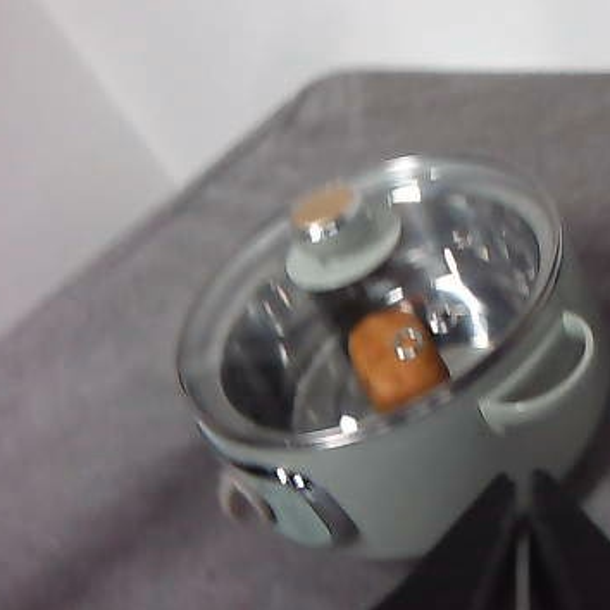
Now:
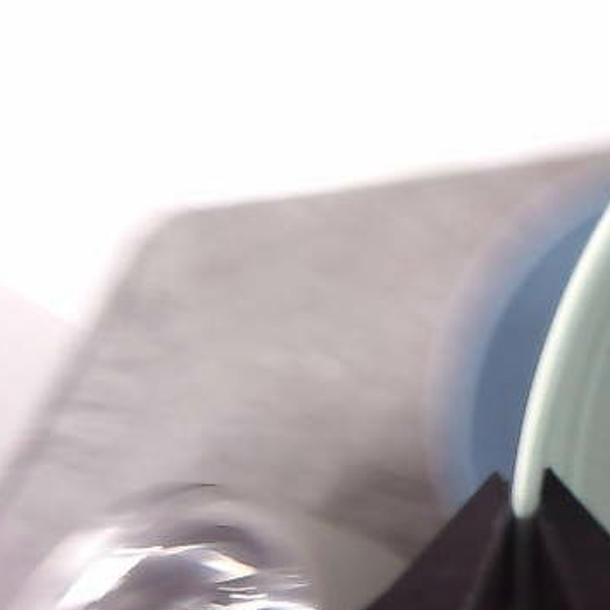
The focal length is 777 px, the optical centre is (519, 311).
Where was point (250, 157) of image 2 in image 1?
[443, 23]
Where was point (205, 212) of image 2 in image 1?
[375, 69]
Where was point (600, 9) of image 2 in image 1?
out of view
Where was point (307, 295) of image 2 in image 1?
[471, 133]
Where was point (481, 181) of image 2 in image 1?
out of view
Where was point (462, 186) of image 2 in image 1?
out of view
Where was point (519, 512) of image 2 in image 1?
on the gripper
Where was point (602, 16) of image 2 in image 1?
out of view
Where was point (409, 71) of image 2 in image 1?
out of view
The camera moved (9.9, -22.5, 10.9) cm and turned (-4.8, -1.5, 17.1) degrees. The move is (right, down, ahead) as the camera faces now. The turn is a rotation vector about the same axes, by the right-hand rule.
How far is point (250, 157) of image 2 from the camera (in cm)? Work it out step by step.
Match in image 1: (443, 23)
Lens distortion: small
Corrected for the turn = (443, 23) rotated by (4.8, 1.5, -17.1) degrees = (367, -18)
Disparity in y = -18 - 157 = -175 px
Pixels from centre = -18 - 311 = -329 px
Depth = (focal length * move down - pixels from centre * move ahead) / disparity = (777 * (-22.5) - (-329) * 10.9) / (-175) = (-17482.5 - (-3586.1)) / (-175) = -13896.4 / (-175) = 79.4 cm
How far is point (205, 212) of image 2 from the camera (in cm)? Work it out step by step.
Match in image 1: (375, 69)
Lens distortion: small
Corrected for the turn = (375, 69) rotated by (4.8, 1.5, -17.1) degrees = (316, 50)
Disparity in y = 50 - 212 = -162 px
Pixels from centre = 50 - 311 = -261 px
Depth = (focal length * move down - pixels from centre * move ahead) / disparity = (777 * (-22.5) - (-261) * 10.9) / (-162) = (-17482.5 - (-2844.9)) / (-162) = -14637.6 / (-162) = 90.4 cm
